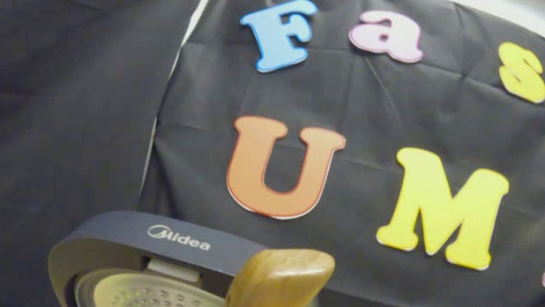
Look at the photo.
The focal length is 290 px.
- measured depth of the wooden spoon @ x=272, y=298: 8 cm
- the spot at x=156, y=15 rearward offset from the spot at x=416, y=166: 15 cm
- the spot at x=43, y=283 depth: 66 cm
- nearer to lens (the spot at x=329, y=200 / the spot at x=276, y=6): The spot at x=329, y=200
